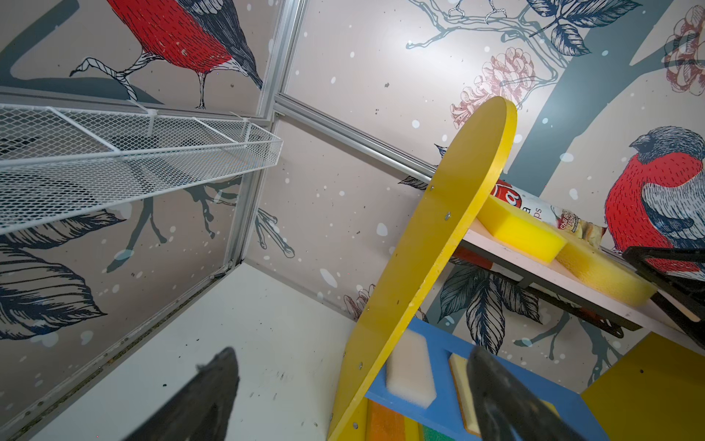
> Find the distance between point (504, 24) and point (305, 133). Measure in cm. No need to be exact. Spell it out.
forty-five centimetres
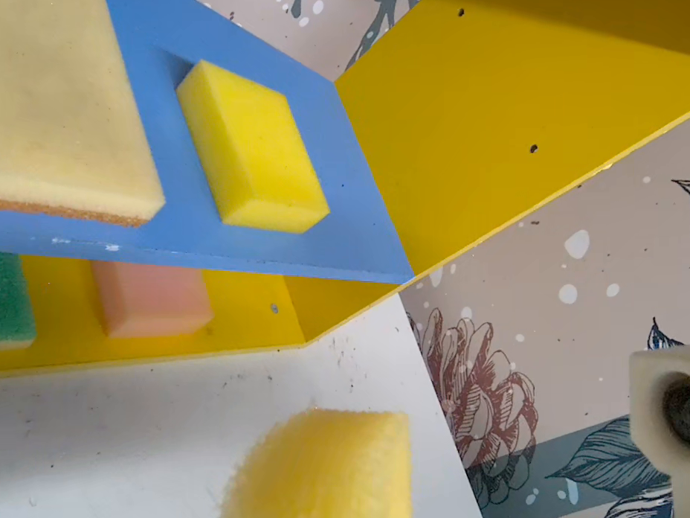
> Find the distance between point (85, 386) and point (426, 171). Measure in cm. No need to be exact. Spell it out.
thirty-one centimetres
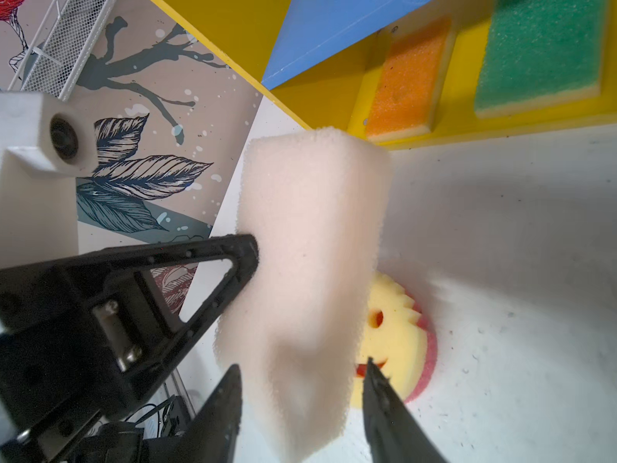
> Find the distance between point (66, 439) and point (155, 190). Measure in cm. No need to be exact. Spell it out.
fifty-nine centimetres
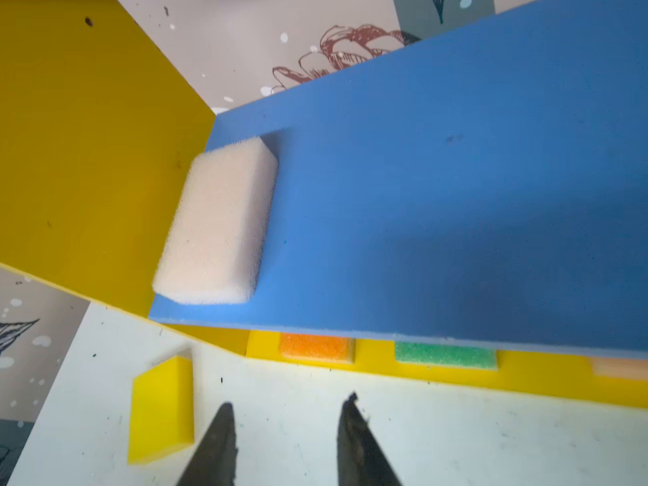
> Find the distance between point (255, 201) and point (576, 22). Measure in cm. No need to be exact. Spell it out.
twenty-one centimetres
